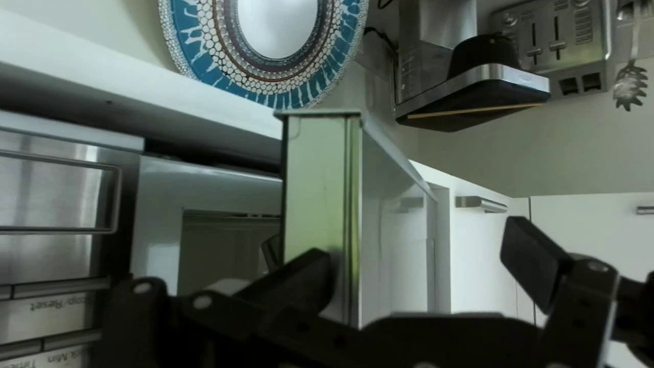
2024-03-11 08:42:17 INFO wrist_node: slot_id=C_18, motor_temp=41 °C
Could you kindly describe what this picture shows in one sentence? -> A dark gripper is in front of white kitchen cabinets with metal handles, with a round blue and white patterned frame, a silver toaster and a microwave also in view, and the scene turned at an odd angle.
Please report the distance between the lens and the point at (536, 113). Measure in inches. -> 43.1 inches.
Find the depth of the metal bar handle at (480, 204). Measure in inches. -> 20.0 inches.
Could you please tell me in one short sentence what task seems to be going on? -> The robot seems to be opening or closing a white kitchen cabinet door or drawer.
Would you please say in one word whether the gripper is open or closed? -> Open
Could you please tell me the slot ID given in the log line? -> The slot ID is C_18.
